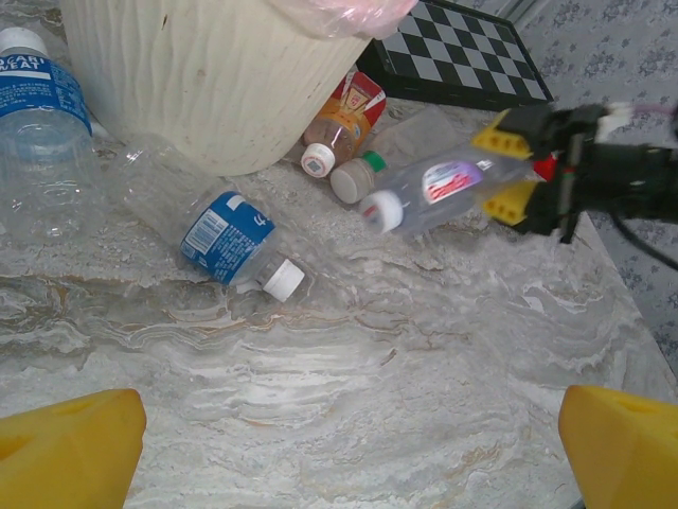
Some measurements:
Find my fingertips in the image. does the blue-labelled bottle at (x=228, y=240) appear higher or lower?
In the image, the blue-labelled bottle at (x=228, y=240) appears higher than the fingertips.
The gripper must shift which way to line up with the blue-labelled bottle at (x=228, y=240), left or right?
Going by the photo, left.
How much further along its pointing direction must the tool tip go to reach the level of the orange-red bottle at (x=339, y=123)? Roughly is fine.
The orange-red bottle at (x=339, y=123) is 35 centimeters ahead.
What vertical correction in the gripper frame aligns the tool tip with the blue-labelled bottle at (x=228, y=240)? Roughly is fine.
Go 5 centimeters down.
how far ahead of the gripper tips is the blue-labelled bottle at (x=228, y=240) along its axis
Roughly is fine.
I'd say 21 centimeters.
